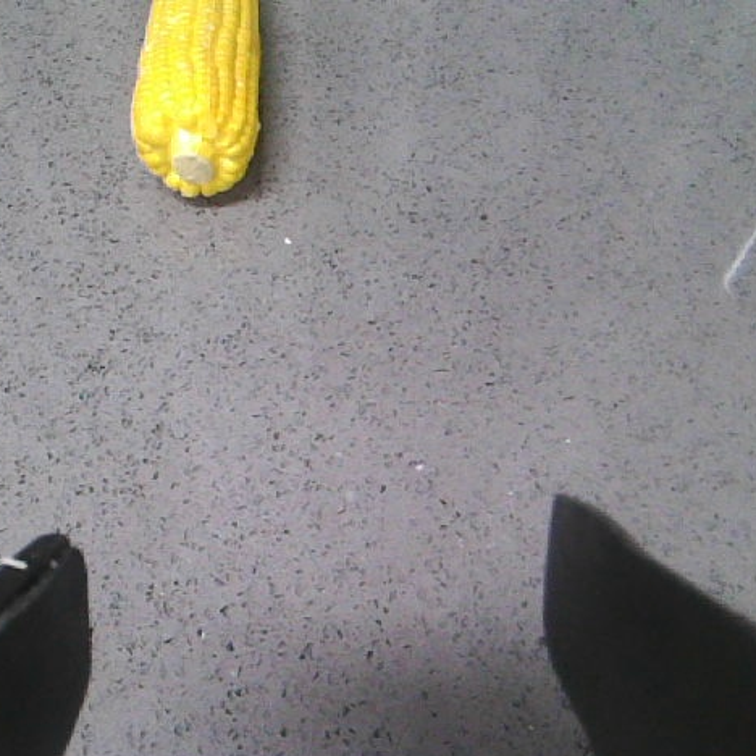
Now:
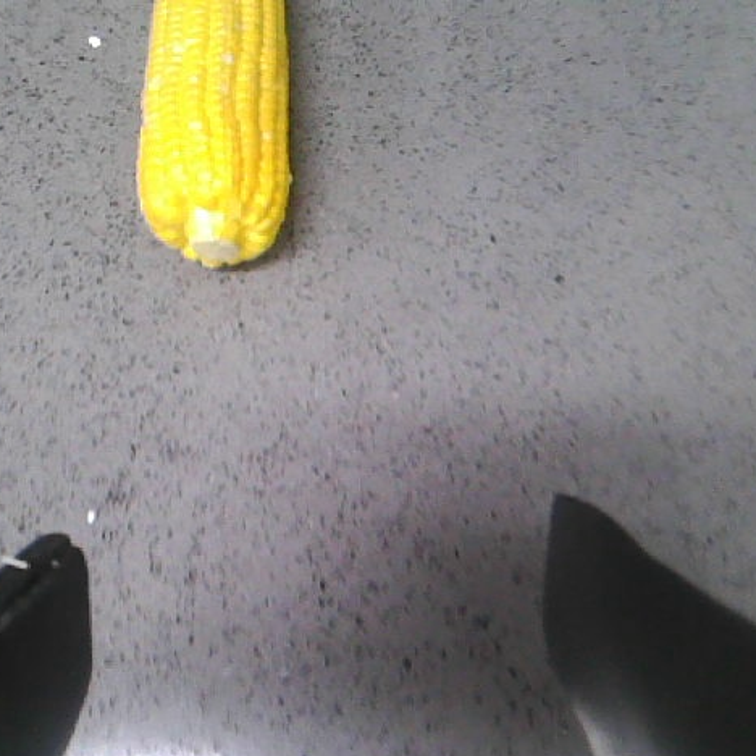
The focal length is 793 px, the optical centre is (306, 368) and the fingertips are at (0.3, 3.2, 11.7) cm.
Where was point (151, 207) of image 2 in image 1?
[141, 126]
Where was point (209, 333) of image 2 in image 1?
[184, 250]
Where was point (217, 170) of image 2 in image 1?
[198, 95]
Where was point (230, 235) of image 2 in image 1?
[206, 154]
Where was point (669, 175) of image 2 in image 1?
[574, 148]
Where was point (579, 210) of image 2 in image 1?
[500, 170]
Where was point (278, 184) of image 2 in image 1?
[248, 122]
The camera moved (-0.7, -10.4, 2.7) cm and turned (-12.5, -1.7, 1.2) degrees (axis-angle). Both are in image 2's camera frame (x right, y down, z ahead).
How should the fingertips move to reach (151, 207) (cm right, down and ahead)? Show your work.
Match in image 1: (141, 126)
Lens distortion: small
Without the rotation = (141, 126) rotated by (12.5, 1.7, -1.2) degrees = (143, -74)
Parallax in y = -74 - 207 = -281 px
Pixels from centre = -74 - 368 = -442 px
Depth = (focal length * move down - pixels from centre * move ahead) / parallax = (793 * (-10.4) - (-442) * 2.7) / (-281) = (-8247.2 - (-1193.4)) / (-281) = -7053.8 / (-281) = 25.1 cm
Right of the camera = (x - centre x) * depth / focal length = (151 - 306) * 25.1 / 793 = -4.9 cm
Down from the camera = (y - centre y) * depth / focal length = (207 - 368) * 25.1 / 793 = -5.1 cm
Offset = (right, down, depth) - fingertips = (-4.9, -5.1, 25.1) - (0.3, 3.2, 11.7) = (-5.2, -8.3, 13.4) cm
Between the fingers? no
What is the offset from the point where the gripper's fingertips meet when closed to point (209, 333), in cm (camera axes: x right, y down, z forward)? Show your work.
Match in image 1: (184, 250)
Lens distortion: small
Without the rotation = (184, 250) rotated by (12.5, 1.7, -1.2) degrees = (197, 68)
Parallax in y = 68 - 333 = -265 px
Pixels from centre = 68 - 368 = -300 px
Depth = (focal length * move down - pixels from centre * move ahead) / parallax = (793 * (-10.4) - (-300) * 2.7) / (-265) = (-8247.2 - (-810)) / (-265) = -7437.2 / (-265) = 28.1 cm
Right of the camera = (x - centre x) * depth / focal length = (209 - 306) * 28.1 / 793 = -3.4 cm
Down from the camera = (y - centre y) * depth / focal length = (333 - 368) * 28.1 / 793 = -1.2 cm
Offset = (right, down, depth) - fingertips = (-3.4, -1.2, 28.1) - (0.3, 3.2, 11.7) = (-3.7, -4.4, 16.4) cm
Between the fingers? no
